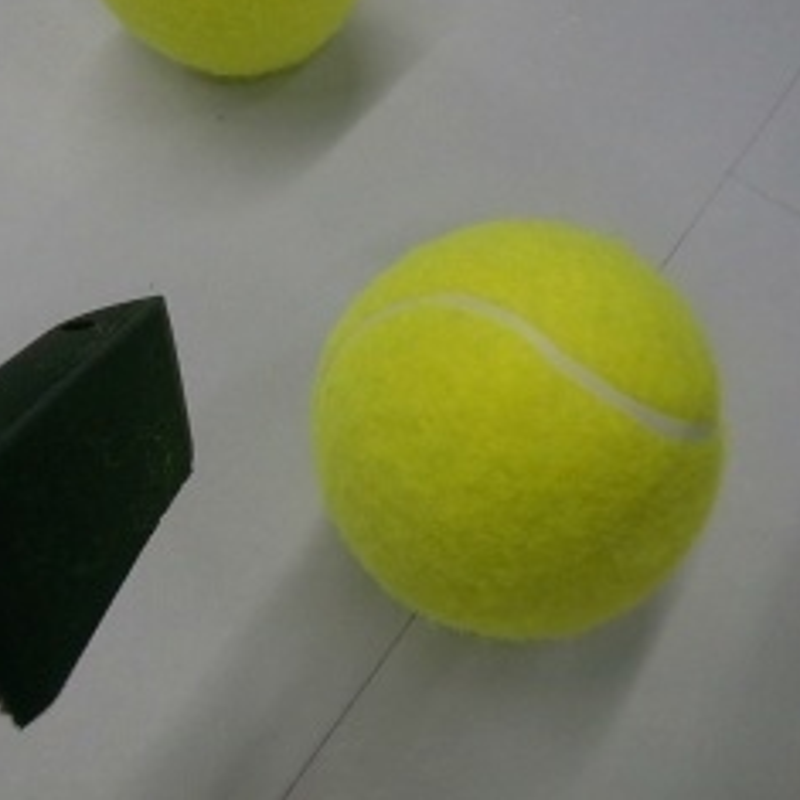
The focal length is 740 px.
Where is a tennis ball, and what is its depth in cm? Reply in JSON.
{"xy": [519, 430], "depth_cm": 9.1}
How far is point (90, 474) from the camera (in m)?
0.074
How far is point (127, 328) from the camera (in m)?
0.082
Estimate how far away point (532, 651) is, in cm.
13.9
